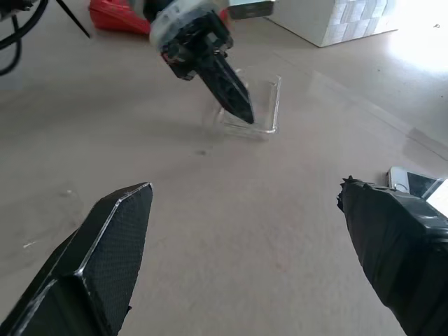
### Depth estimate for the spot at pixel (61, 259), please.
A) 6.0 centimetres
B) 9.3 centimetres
A

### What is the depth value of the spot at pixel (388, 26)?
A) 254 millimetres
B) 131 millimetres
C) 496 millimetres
C

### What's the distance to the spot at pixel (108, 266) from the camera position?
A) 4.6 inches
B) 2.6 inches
B

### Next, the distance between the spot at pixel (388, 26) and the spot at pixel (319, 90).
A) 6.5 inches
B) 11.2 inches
B

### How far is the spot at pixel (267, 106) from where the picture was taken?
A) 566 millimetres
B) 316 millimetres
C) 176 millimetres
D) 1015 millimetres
B

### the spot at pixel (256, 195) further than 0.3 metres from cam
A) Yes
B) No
B

